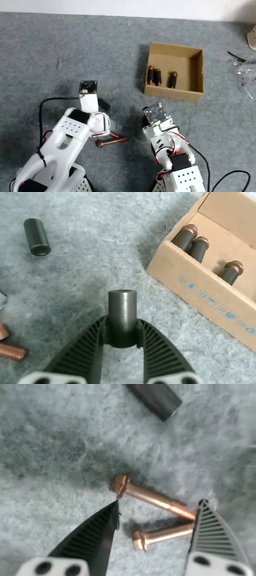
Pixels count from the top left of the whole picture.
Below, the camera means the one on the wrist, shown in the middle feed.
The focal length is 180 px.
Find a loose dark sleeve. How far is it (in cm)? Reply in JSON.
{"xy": [37, 237], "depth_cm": 17.0}
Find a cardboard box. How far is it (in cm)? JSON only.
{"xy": [200, 288], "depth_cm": 16.5}
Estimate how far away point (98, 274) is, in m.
0.18
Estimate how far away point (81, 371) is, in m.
0.08
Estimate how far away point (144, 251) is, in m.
0.21
